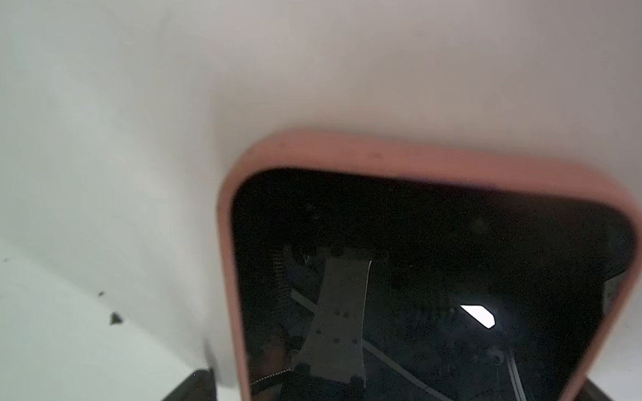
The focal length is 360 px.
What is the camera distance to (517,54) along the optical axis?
52 mm

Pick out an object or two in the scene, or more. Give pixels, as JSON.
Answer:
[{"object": "dark glass screen", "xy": [434, 311]}, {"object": "salmon-pink soft case", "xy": [434, 152]}]

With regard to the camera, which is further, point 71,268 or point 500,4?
point 71,268

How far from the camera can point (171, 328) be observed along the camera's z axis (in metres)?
0.10

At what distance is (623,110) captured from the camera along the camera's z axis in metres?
0.05

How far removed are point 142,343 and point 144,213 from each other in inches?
1.58

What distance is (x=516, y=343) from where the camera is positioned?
7.0 cm

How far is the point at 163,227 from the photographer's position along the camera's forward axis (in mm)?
84

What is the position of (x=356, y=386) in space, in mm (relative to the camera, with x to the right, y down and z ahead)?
(9, 38, 82)

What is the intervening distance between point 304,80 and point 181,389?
7.2 cm

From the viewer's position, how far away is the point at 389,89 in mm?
59

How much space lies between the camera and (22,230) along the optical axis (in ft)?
0.30

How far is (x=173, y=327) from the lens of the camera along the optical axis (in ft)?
0.33

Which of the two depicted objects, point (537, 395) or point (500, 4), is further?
point (537, 395)

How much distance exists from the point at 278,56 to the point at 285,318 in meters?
0.05

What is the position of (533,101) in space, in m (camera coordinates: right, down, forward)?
(0.036, -0.016, 0.055)

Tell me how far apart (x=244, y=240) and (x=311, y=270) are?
0.01 meters

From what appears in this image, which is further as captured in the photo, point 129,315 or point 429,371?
point 129,315
